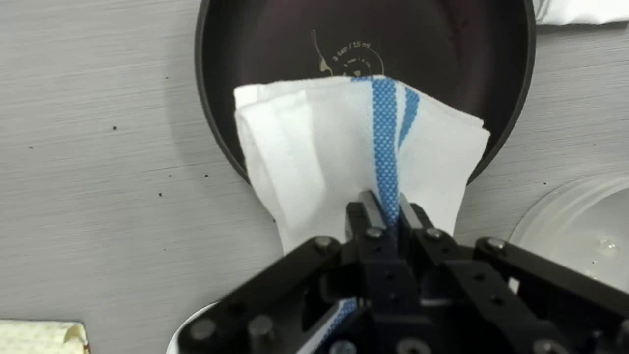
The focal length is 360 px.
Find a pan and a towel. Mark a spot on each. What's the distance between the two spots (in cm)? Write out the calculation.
Pan: pixel (417, 49), depth ≈ 36.9 cm
Towel: pixel (334, 152), depth ≈ 16.4 cm
Offset in the image plane ≈ 15.4 cm
Depth offset = 36.9 − 16.4 = 20.5 cm
Straight-line distance = √(offset in the image plane² + depth offset²) = √(15.4² + 20.5²) = 25.6 cm
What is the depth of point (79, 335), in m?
0.441
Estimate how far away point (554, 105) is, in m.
0.409
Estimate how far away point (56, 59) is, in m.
0.357
